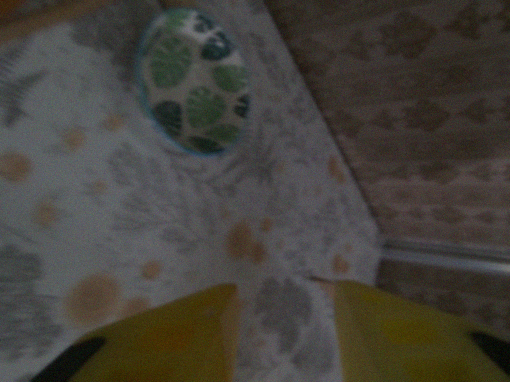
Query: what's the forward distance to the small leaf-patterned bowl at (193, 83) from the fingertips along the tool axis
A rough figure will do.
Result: 27 centimeters.
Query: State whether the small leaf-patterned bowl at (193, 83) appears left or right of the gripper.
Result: Left.
